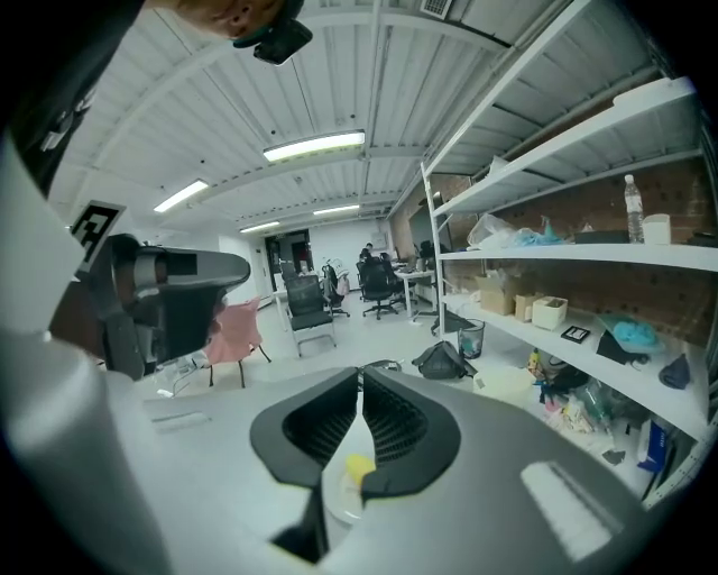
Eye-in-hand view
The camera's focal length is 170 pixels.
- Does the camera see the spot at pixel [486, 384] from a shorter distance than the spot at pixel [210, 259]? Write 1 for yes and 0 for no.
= 0
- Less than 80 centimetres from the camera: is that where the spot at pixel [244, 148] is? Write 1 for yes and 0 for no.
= 0
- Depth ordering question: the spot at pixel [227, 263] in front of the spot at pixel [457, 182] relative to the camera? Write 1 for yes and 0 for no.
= 1
